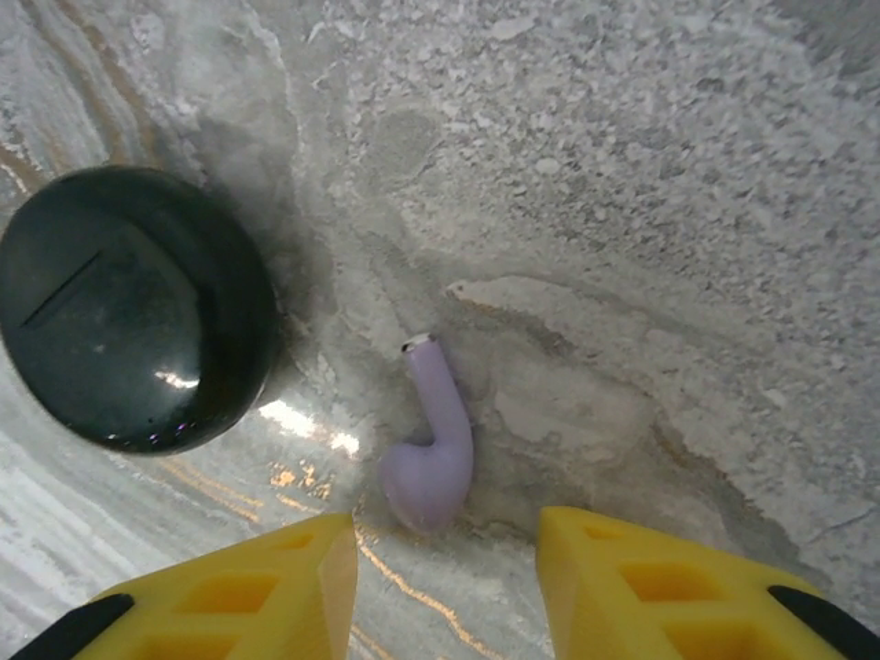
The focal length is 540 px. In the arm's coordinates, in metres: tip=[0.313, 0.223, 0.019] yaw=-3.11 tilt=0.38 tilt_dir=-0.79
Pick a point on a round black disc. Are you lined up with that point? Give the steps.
Round black disc: at (131, 310)
Spot straight below the gripper: (450, 528)
Error right in the image ≈ -0.046 m
Error up in the image ≈ 0.041 m
Image right, in the arm's axes = (cos(yaw), sin(yaw)) = (cos(-3.11), sin(-3.11)) = (-1.000, -0.032)
Image up, in the arm's axes = (-sin(yaw), cos(yaw)) = (0.032, -1.000)
Move = error right · image right + error up · image up = -0.046 · (-1.000, -0.032) + 0.041 · (0.032, -1.000) = (0.047, -0.040) m
New position = tip + move = (0.313, 0.223) + (0.047, -0.040) = (0.360, 0.183) m
Length of the move = √(0.047² + (-0.040)²) = 0.062 m
Lined up (within 0.02 m)? 0.062 ≥ 0.02, so no
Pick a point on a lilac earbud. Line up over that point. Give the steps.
Lilac earbud: at (437, 447)
Spot straight below the gripper: (450, 528)
Error right in the image ≈ -0.003 m
Error up in the image ≈ 0.015 m
Image right, in the arm's axes = (cos(yaw), sin(yaw)) = (cos(-3.11), sin(-3.11)) = (-1.000, -0.032)
Image up, in the arm's axes = (-sin(yaw), cos(yaw)) = (0.032, -1.000)
Move = error right · image right + error up · image up = -0.003 · (-1.000, -0.032) + 0.015 · (0.032, -1.000) = (0.003, -0.015) m
New position = tip + move = (0.313, 0.223) + (0.003, -0.015) = (0.316, 0.208) m
Length of the move = √(0.003² + (-0.015)²) = 0.015 m
Lined up already (within 0.02 m)? 0.015 < 0.02, so yes
